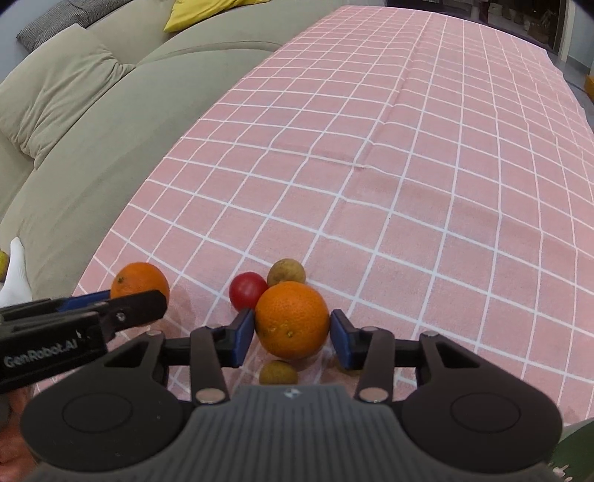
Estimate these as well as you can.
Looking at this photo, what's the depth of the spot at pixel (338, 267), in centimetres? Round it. 20 centimetres
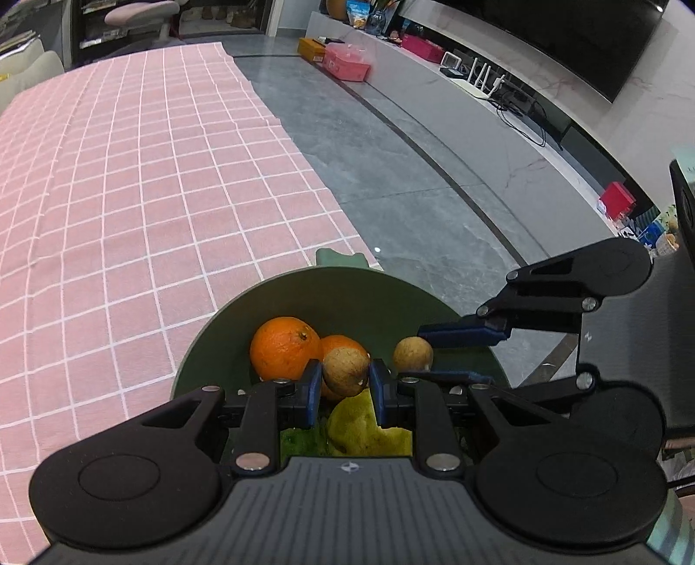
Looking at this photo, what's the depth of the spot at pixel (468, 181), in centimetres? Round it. 133 centimetres
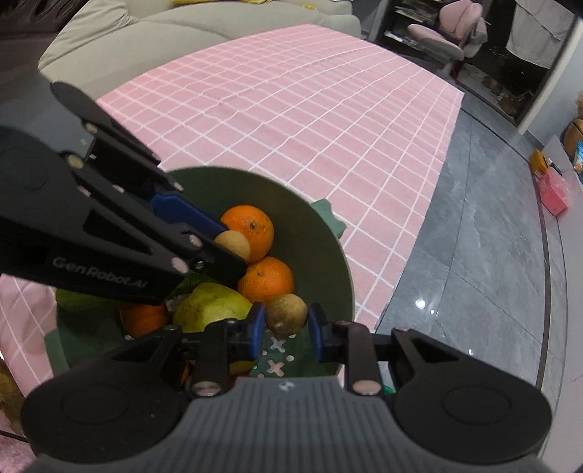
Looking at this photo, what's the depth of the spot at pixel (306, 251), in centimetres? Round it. 21 centimetres
